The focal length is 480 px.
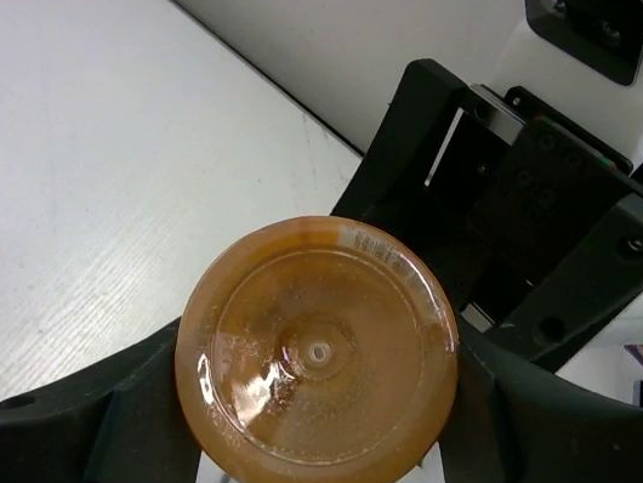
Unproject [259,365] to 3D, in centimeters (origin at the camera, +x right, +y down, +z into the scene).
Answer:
(-1.5, 3.0, 11.2)

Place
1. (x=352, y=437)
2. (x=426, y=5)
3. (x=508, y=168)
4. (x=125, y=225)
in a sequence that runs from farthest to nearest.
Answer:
(x=426, y=5) → (x=125, y=225) → (x=508, y=168) → (x=352, y=437)

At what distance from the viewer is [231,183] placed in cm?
56.4

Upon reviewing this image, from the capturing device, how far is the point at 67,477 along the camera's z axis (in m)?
0.067

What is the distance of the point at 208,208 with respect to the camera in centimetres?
53.4

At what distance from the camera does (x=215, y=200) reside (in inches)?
21.37

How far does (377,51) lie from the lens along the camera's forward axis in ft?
2.009

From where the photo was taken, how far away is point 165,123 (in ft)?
1.809

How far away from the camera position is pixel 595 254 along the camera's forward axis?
138mm

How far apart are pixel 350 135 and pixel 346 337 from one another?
629mm

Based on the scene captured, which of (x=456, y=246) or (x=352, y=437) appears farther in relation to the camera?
(x=456, y=246)

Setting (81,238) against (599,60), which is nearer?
(599,60)

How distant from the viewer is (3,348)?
1.245 ft

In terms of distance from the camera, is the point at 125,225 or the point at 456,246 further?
the point at 125,225

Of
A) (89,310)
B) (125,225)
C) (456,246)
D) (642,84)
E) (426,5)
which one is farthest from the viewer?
(426,5)

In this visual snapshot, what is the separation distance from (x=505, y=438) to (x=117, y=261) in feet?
1.458

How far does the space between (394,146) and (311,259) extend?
7.8 centimetres

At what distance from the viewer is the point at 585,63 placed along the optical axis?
0.492ft

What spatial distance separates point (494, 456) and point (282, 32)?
656 mm

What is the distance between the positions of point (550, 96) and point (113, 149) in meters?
0.453

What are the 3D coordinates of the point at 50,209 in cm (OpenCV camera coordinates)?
(-24.9, -2.9, 44.4)

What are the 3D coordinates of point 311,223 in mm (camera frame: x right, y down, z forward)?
(-2, -4, 116)

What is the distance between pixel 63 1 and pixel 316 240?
1.909 ft
